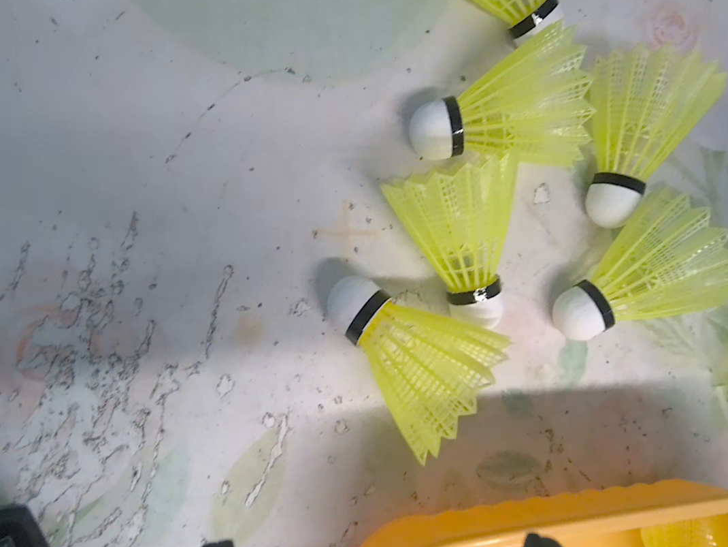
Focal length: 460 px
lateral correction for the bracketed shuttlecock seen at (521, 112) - Right: 6.7 centimeters
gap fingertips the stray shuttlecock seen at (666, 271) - 19.9 centimeters
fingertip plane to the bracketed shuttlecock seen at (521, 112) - 16.1 centimeters
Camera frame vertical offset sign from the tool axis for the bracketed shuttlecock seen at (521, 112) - Up
